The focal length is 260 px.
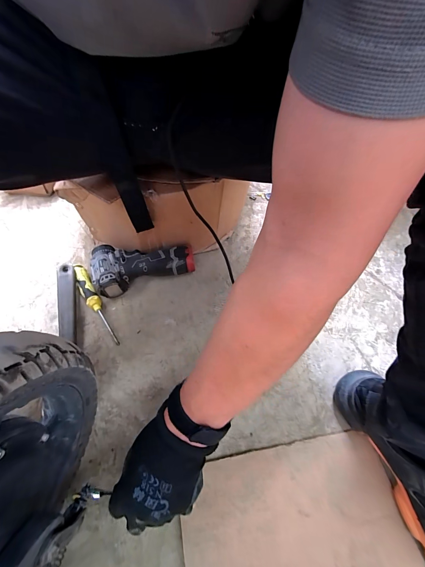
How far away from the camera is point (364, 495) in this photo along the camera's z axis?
0.360 metres

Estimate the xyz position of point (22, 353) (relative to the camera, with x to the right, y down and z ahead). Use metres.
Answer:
(-0.139, 0.051, 0.192)

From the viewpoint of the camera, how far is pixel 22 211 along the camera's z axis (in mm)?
668

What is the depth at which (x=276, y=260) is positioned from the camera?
17.1 cm

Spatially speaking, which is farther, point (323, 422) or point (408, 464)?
point (323, 422)

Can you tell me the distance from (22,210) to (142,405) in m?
0.584

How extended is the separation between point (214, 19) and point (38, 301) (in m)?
0.555

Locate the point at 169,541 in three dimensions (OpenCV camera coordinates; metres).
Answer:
(-0.058, 0.344, 0.350)

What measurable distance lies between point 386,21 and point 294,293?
0.392ft

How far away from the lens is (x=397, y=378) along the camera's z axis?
0.934 ft

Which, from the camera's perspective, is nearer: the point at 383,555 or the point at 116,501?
the point at 116,501

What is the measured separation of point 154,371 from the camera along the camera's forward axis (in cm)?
45.8

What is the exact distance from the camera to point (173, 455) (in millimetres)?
255

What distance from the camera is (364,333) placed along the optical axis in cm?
47.1

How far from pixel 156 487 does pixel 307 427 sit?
255 mm

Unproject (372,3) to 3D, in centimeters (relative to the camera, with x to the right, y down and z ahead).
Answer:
(5.6, -9.8, 9.1)

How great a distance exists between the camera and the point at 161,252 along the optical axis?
51.9 cm

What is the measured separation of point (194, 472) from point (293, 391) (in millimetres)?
222

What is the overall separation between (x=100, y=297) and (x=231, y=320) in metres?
0.397

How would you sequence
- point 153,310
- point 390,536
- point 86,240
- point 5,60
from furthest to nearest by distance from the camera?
point 86,240, point 153,310, point 390,536, point 5,60

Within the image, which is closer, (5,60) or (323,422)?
(5,60)

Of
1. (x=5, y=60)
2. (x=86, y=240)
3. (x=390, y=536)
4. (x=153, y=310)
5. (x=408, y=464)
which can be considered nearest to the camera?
(x=5, y=60)

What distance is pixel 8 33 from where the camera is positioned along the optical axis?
24.0cm
